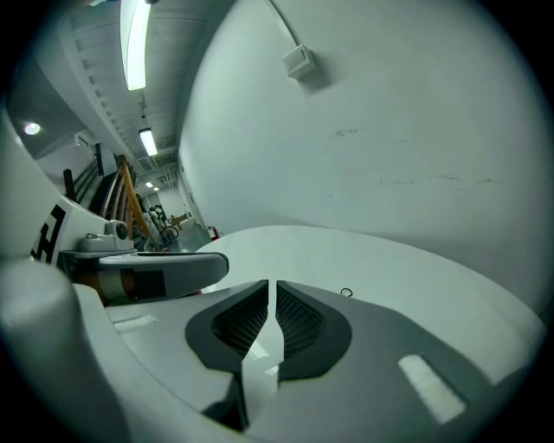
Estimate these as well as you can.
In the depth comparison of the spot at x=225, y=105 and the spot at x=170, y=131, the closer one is the spot at x=225, y=105.
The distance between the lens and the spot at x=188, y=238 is 307 centimetres.
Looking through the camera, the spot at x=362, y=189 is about 32 centimetres away.
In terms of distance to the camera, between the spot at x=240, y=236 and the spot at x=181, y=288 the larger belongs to the spot at x=240, y=236.
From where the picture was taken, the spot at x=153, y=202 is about 332 centimetres away.
